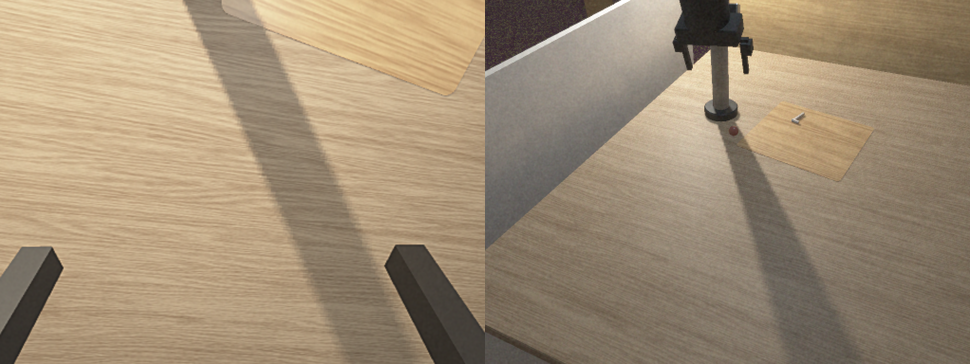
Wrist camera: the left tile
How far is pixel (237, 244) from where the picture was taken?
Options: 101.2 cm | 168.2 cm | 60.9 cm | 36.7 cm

36.7 cm

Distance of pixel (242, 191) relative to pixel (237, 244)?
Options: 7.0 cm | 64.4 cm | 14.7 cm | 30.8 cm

7.0 cm

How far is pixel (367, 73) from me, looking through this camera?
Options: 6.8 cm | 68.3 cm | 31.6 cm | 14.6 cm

31.6 cm

